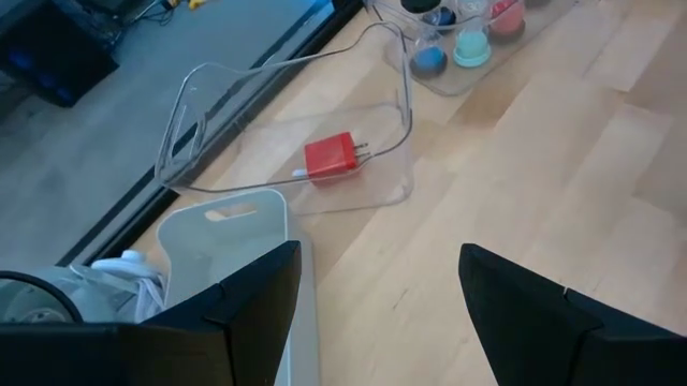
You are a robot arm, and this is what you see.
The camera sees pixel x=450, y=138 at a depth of 15.4 in.
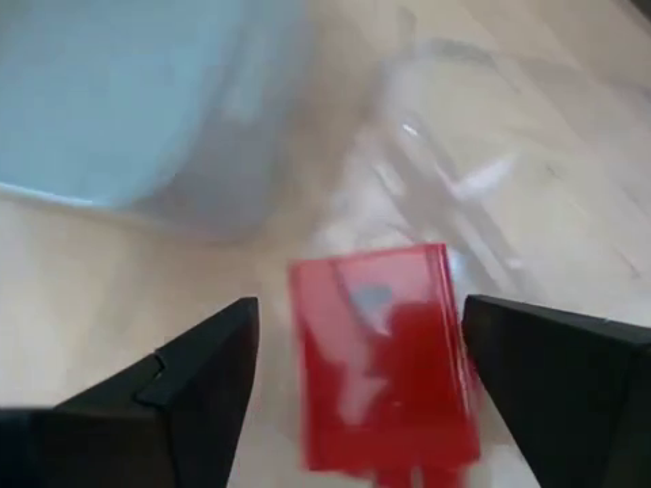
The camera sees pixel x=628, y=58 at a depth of 6.9 in.
